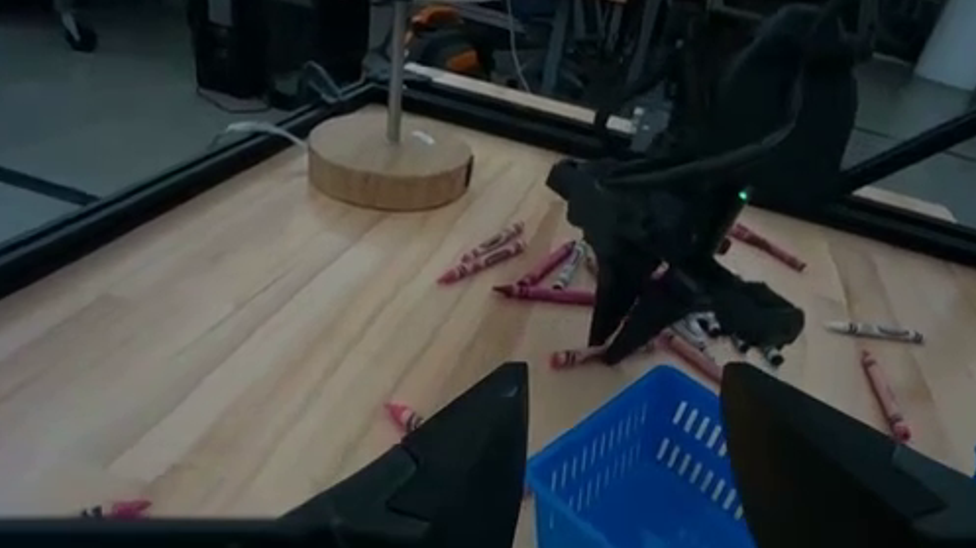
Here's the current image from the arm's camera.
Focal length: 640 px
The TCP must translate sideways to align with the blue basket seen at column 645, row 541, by two centimetres to the right.
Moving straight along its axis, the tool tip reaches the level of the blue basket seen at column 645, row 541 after fifteen centimetres.
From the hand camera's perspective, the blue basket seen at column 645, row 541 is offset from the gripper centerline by sixteen centimetres down.
